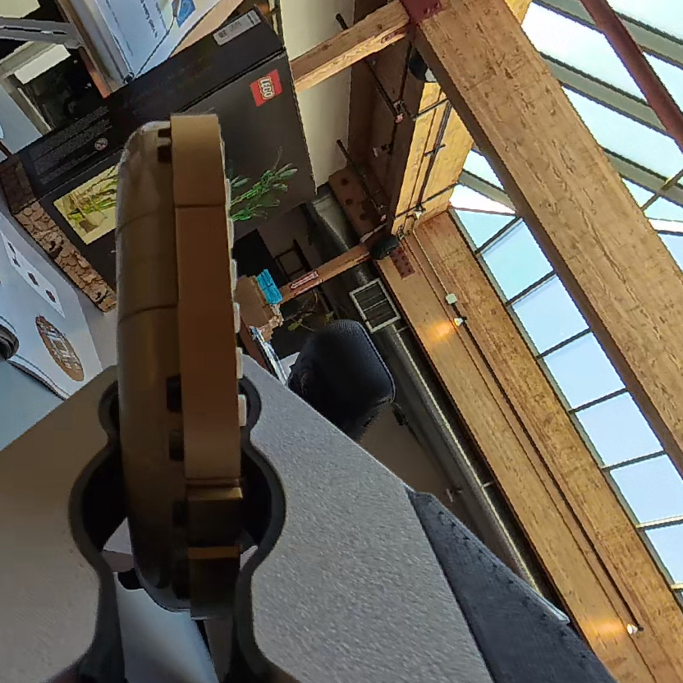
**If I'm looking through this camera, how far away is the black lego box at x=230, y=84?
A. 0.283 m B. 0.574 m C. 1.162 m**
B. 0.574 m

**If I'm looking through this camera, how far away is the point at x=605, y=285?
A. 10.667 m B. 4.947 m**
B. 4.947 m

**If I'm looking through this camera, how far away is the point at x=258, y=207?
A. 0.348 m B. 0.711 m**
B. 0.711 m

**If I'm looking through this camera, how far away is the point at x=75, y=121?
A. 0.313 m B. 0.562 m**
B. 0.562 m

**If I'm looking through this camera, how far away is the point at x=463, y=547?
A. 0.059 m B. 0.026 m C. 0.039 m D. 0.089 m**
D. 0.089 m

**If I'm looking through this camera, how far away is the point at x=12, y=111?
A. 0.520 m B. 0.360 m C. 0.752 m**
C. 0.752 m

